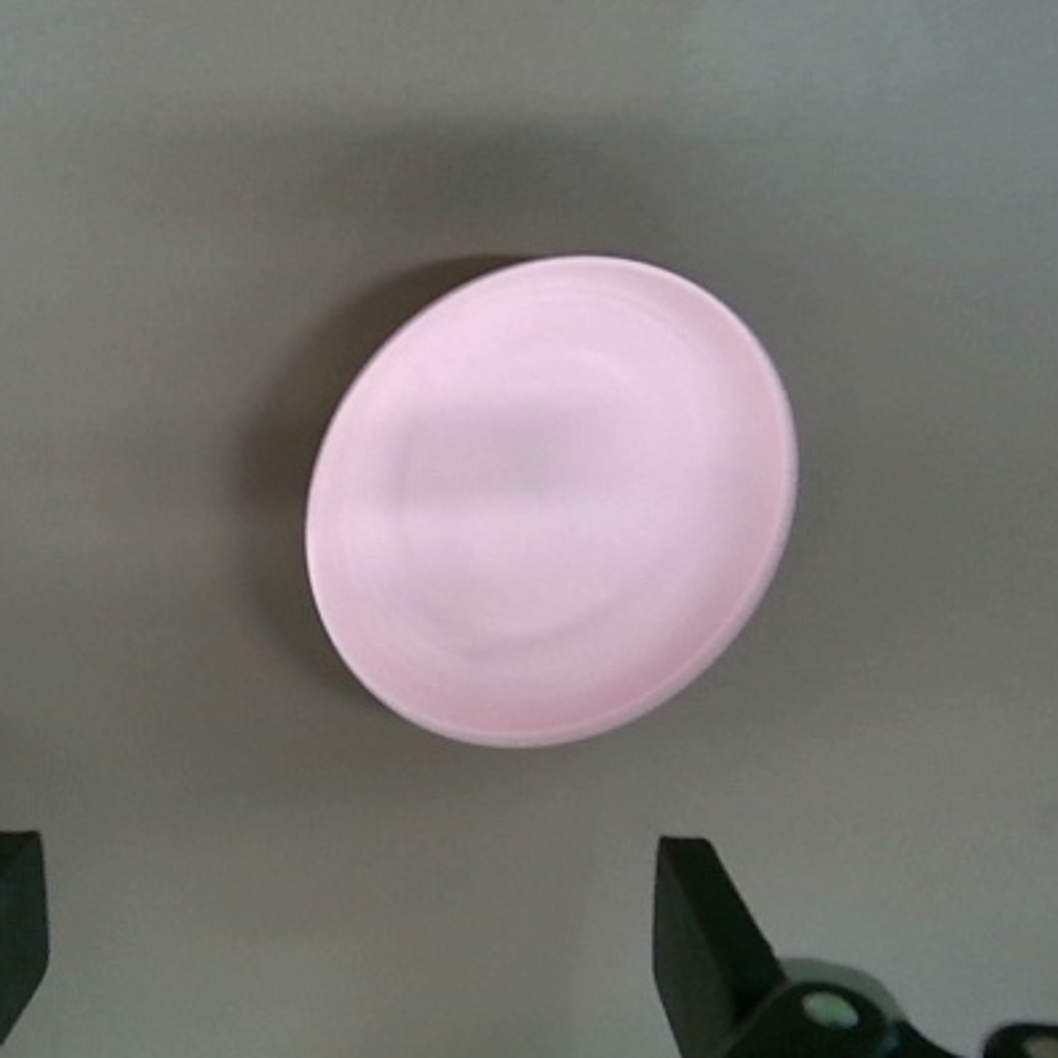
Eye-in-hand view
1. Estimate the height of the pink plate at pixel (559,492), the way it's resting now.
2.3 cm
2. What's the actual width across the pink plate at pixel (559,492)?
20.0 cm
